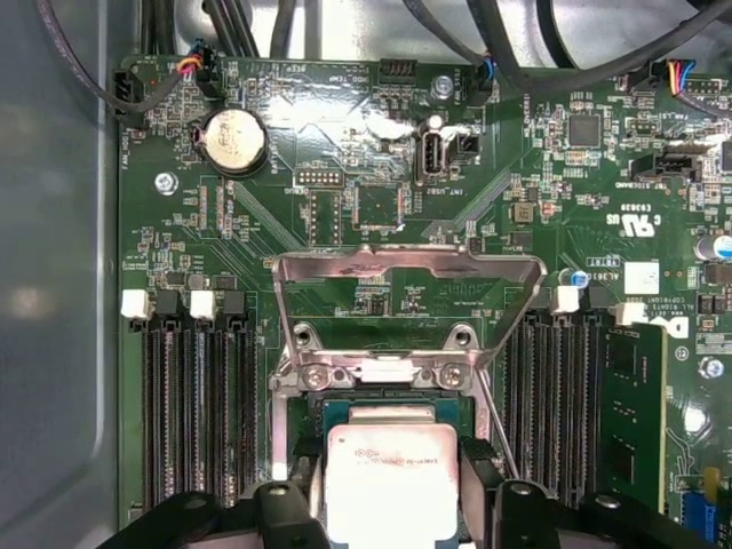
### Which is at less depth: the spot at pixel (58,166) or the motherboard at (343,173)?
Closer: the spot at pixel (58,166)

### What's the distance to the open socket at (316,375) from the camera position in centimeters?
Approximately 15 centimetres.

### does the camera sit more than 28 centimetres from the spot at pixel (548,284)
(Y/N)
N

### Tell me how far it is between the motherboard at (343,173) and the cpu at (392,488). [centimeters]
It comes to 11 centimetres.

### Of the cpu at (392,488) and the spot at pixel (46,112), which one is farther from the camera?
The more distant is the cpu at (392,488).

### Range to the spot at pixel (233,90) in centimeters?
Depth: 16 centimetres.

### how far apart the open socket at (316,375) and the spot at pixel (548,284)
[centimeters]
About 9 centimetres apart.

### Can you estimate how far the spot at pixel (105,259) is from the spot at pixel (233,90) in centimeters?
That's roughly 7 centimetres.

